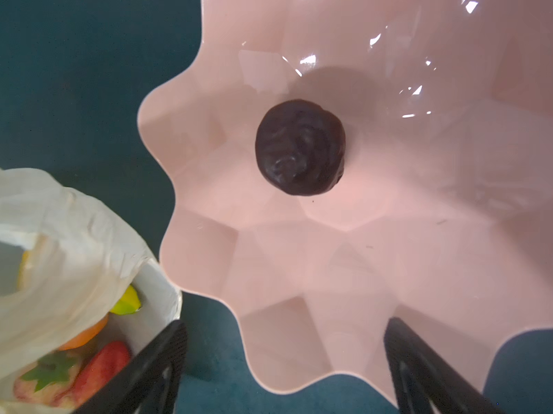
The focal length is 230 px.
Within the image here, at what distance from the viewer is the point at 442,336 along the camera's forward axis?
0.435 ft

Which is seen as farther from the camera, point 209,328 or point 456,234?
point 209,328

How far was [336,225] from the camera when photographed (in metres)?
0.173

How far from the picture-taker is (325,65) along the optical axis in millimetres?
156

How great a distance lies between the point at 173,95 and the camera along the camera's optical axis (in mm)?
154

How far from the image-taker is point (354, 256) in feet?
0.538

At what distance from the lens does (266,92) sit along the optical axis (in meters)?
0.173

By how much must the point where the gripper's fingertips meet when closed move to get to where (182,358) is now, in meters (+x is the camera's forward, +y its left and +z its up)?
(0.002, 0.040, -0.009)

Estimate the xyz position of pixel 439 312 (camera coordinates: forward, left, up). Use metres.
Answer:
(0.136, -0.095, -0.057)

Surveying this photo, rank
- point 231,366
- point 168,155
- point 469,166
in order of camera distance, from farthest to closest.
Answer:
1. point 231,366
2. point 168,155
3. point 469,166

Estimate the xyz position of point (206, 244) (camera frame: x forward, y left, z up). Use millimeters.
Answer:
(172, 52, -25)

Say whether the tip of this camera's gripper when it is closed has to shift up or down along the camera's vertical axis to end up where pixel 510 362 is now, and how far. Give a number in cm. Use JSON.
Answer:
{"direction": "down", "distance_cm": 5.1}

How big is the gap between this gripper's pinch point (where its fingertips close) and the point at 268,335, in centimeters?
6.4

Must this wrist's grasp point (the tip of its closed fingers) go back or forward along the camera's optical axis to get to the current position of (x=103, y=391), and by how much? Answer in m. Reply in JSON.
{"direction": "back", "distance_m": 0.032}

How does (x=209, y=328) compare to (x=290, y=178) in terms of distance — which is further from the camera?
(x=209, y=328)

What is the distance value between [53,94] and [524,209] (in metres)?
0.441

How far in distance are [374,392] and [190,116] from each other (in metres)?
0.255

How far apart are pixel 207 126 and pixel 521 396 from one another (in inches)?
11.27

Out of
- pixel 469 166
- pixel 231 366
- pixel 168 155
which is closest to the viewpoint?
pixel 469 166

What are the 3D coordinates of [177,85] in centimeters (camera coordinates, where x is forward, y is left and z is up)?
(15.3, 6.6, 7.5)

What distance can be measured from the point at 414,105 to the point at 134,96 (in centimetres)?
25.3

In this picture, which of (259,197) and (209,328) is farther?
(209,328)

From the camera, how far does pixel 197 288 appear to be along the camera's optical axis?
159 mm

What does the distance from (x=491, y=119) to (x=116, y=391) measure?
0.623 feet

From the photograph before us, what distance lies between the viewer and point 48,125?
28.4 cm

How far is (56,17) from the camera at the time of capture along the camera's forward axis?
25.5cm

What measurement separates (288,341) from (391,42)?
185 millimetres
